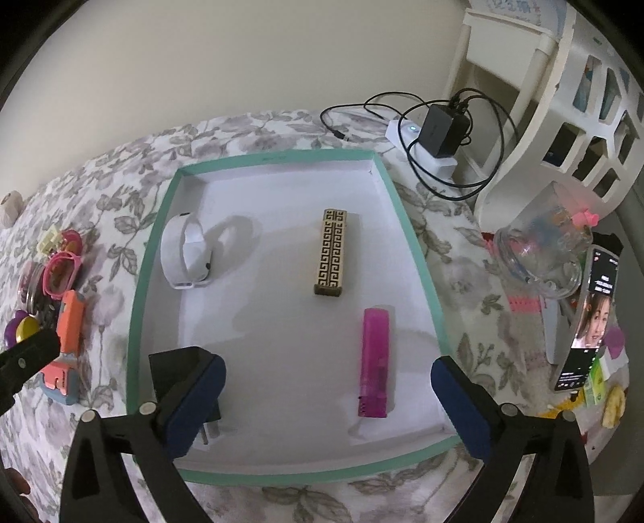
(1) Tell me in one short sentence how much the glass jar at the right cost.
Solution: I can't tell from the photo how much the glass jar cost.
(2) How far is pixel (271, 74) away from the teal tray located at (139, 290)? A rough figure will do. Reply in plain English.
Solution: The teal tray located at (139, 290) lies at a distance from pixel (271, 74) of about 42 cm.
(3) The teal tray located at (139, 290) — depth? A rough figure will do. Reply in plain English.
Solution: The teal tray located at (139, 290) lies at roughly 16 cm from the camera.
(4) Say whether pixel (445, 394) sits closer to the lens than pixel (518, 404) does. True or false?
Solution: True
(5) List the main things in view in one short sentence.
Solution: There is a tray holding a few small items, a floral tablecloth, a black charger with cables, a glass jar, a phone, a white plastic chair and some colorful trinkets.
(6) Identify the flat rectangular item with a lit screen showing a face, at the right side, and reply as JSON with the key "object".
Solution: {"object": "smartphone"}
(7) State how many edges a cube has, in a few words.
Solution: Twelve edges
(8) How far does the camera sit from pixel (191, 320)? A rough figure will do. Reply in plain English.
Solution: Pixel (191, 320) appears at a camera distance of 18 cm.
